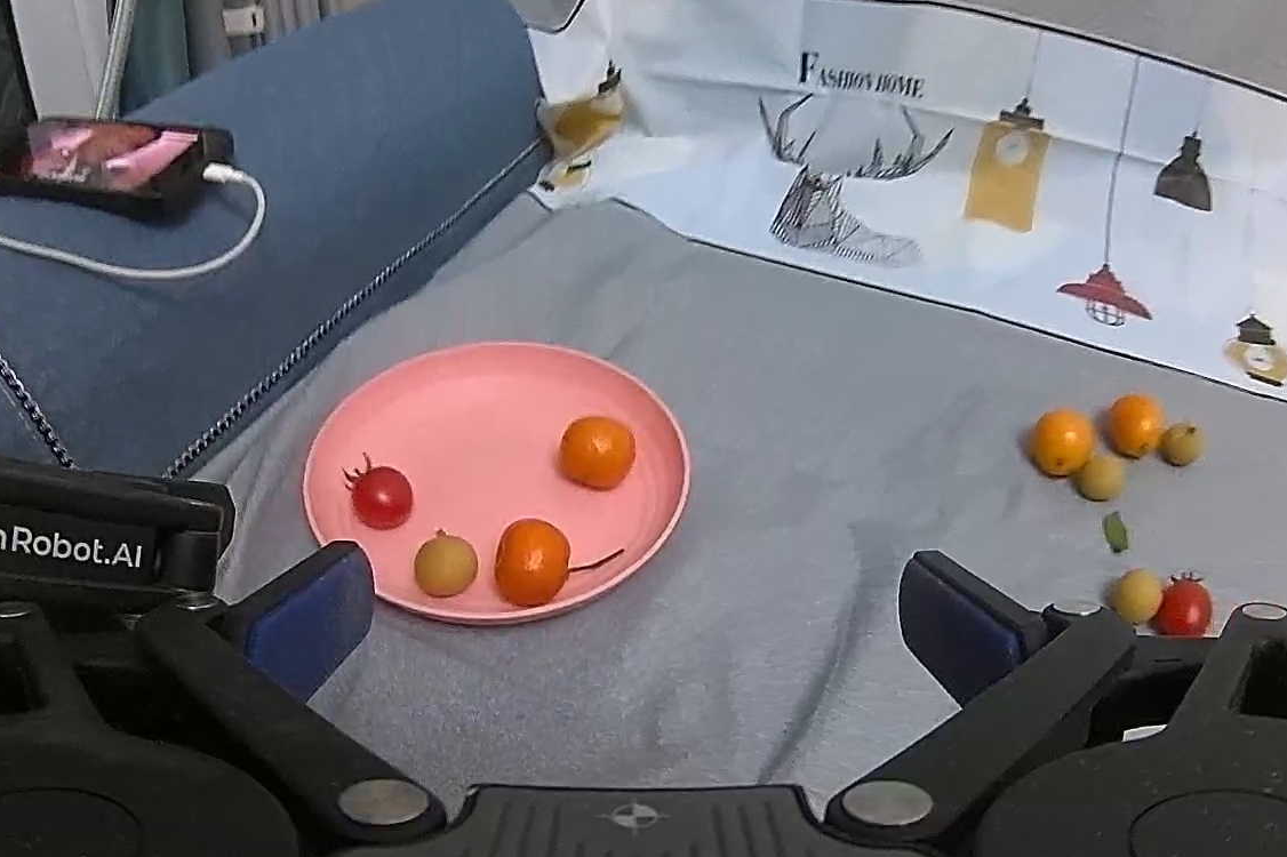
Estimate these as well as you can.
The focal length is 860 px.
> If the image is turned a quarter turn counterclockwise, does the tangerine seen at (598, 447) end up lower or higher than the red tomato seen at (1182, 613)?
lower
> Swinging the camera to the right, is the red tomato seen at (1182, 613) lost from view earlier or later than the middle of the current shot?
later
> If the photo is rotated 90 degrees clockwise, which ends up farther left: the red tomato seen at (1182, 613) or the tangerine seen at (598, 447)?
the red tomato
